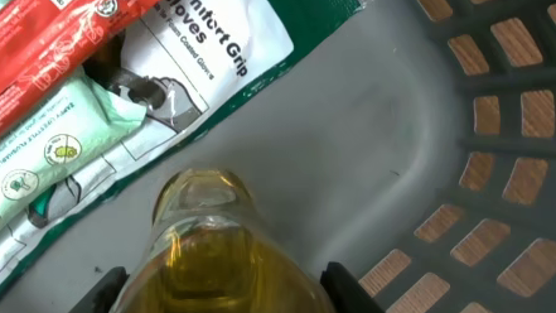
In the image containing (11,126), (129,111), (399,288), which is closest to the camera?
(11,126)

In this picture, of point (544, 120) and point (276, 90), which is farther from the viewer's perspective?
point (276, 90)

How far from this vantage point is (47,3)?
0.122 metres

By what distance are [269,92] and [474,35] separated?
0.286 ft

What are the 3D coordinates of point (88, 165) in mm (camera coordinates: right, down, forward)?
(-74, 4, 154)

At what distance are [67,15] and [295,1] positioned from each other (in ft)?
0.316

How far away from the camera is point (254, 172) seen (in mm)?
192

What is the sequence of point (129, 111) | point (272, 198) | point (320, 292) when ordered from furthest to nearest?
point (272, 198) → point (129, 111) → point (320, 292)

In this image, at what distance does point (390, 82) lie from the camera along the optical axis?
0.203 metres

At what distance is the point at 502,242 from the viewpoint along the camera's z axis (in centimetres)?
15.9

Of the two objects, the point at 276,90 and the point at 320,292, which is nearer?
the point at 320,292

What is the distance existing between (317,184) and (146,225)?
0.082 metres

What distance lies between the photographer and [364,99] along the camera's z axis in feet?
0.661

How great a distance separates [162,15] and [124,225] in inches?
3.67

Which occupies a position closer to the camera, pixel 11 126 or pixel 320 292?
pixel 320 292

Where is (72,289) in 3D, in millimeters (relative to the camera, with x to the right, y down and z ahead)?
(-93, 61, 178)

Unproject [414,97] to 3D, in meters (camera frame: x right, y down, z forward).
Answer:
(0.065, -0.028, 0.205)

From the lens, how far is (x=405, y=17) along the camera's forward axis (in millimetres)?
193

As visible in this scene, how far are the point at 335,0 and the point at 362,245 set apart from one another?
0.376 feet

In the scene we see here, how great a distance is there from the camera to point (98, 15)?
12.8 cm

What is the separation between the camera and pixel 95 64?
0.498ft

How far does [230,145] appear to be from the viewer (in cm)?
18.8

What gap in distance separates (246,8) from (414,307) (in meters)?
0.134
